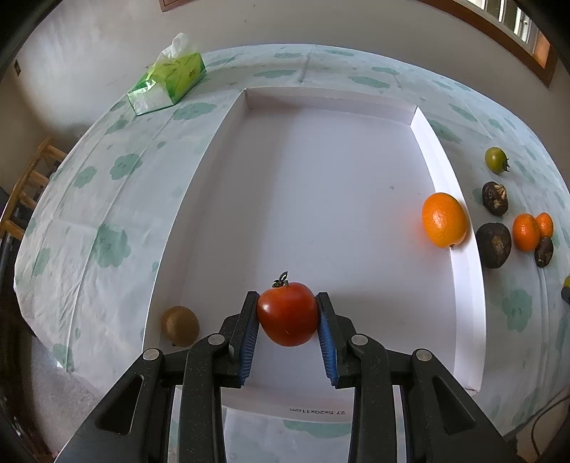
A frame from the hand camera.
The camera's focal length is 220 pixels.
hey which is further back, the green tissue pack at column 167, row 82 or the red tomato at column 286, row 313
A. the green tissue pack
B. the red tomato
A

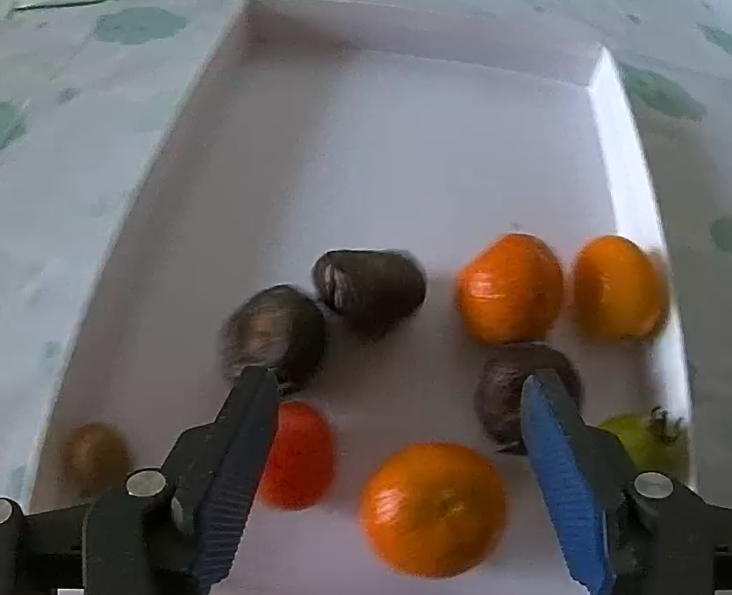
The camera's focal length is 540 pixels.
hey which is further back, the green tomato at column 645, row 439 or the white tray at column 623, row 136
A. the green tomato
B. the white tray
B

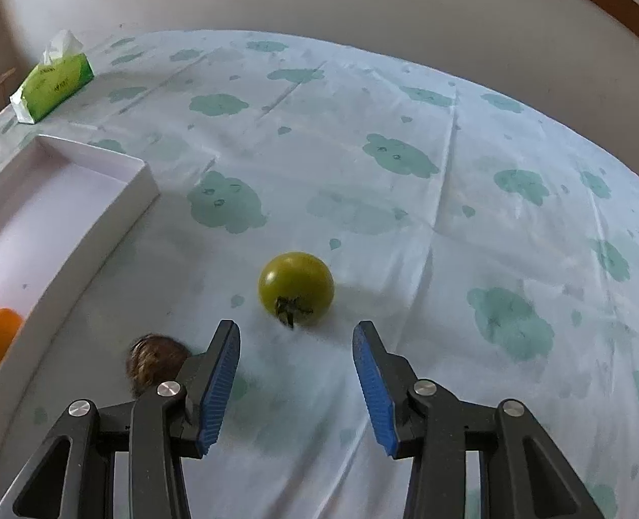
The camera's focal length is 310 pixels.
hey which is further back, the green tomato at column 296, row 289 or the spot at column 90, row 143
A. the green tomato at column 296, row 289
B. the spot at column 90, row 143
B

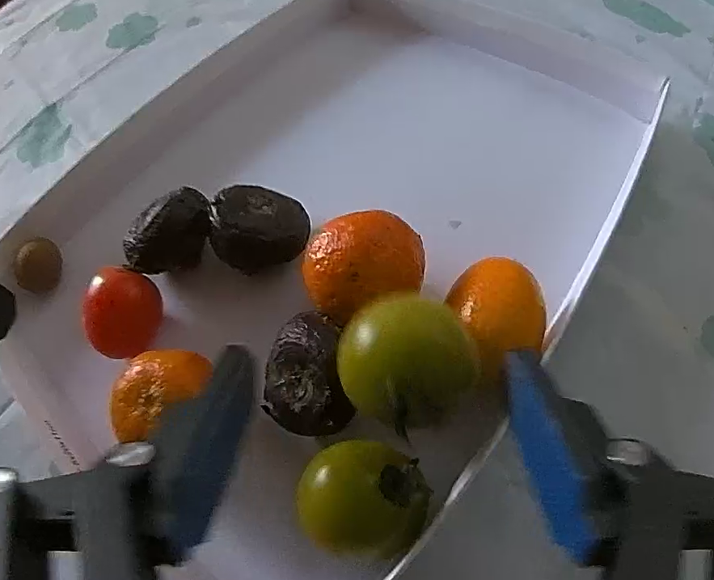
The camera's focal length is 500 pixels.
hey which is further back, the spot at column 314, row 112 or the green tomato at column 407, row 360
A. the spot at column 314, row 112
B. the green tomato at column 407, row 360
A

